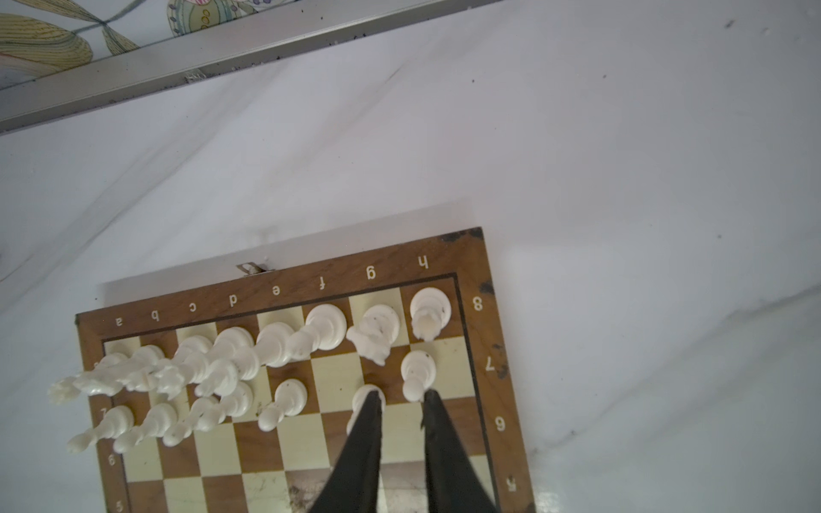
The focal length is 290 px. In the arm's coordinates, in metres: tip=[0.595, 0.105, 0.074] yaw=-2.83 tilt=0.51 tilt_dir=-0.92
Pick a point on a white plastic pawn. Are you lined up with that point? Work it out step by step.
White plastic pawn: pixel (418, 373)
Going straight down, the gripper lands at: (410, 364)
Offset right in the picture ≈ 0.003 m
Offset up in the picture ≈ -0.003 m
Picture right, in the arm's axes = (cos(yaw), sin(yaw)) = (cos(-2.83), sin(-2.83)) = (-0.952, -0.307)
Picture up, in the arm's axes = (-sin(yaw), cos(yaw)) = (0.307, -0.952)
Move = offset right × picture right + offset up × picture up = 0.003 × (-0.952, -0.307) + (-0.003) × (0.307, -0.952) = (-0.004, 0.002) m
Target = tip + move = (0.595, 0.105) + (-0.004, 0.002) = (0.591, 0.107) m
Length of the move = √((-0.004)² + 0.002²) = 0.004 m
Lined up (within 0.02 m)? 0.004 < 0.02, so yes
